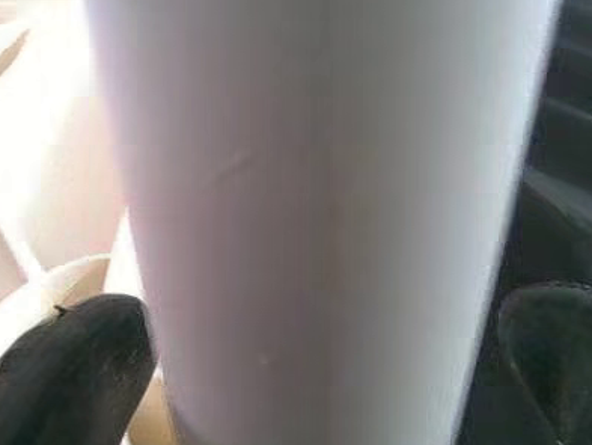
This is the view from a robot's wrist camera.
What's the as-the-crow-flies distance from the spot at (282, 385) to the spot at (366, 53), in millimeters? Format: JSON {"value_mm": 32}
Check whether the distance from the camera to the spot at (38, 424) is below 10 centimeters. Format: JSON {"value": true}
